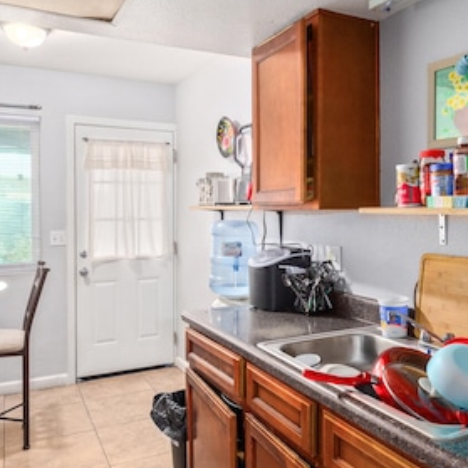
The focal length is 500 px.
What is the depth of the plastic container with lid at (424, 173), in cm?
164.1
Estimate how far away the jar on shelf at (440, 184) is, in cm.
156.6
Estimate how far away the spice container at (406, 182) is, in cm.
171.4
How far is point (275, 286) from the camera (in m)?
2.330
